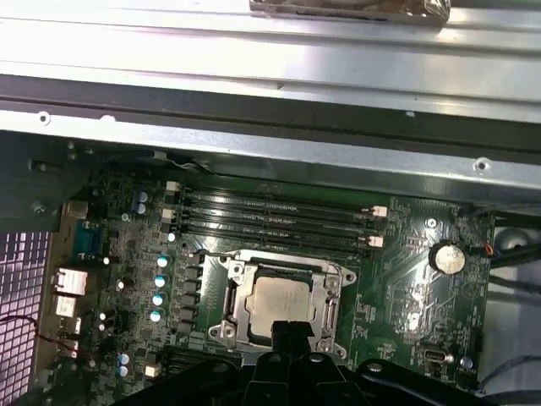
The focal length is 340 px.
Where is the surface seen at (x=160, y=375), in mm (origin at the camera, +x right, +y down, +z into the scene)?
(-82, 126, 250)

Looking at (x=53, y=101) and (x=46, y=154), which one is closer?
(x=53, y=101)

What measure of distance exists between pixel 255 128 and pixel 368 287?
0.595ft

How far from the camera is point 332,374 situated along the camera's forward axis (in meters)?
0.106

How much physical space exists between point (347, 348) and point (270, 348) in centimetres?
5.7

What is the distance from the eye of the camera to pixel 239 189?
0.842 ft

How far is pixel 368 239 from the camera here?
232 millimetres

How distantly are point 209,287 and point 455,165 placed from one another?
0.665ft

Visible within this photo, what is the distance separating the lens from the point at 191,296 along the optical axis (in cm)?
25.3

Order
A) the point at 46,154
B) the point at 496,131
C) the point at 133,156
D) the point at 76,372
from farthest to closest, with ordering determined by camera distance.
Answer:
the point at 76,372, the point at 133,156, the point at 46,154, the point at 496,131

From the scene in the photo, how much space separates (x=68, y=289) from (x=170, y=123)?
0.193 meters

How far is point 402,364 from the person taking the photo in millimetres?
241

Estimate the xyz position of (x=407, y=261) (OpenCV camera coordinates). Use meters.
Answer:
(0.101, 0.039, 0.243)

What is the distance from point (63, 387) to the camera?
9.95 inches

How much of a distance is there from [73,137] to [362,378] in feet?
0.407

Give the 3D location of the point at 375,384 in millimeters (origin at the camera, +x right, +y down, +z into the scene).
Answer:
(34, 56, 105)

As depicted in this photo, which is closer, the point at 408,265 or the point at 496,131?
the point at 496,131

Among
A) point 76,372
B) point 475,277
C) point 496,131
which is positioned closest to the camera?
point 496,131

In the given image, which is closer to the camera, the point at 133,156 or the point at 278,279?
the point at 133,156

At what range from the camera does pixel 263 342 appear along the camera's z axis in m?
0.247

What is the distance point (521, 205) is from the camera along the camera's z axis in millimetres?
207

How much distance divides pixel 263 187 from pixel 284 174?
31 millimetres

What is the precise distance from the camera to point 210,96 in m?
0.104
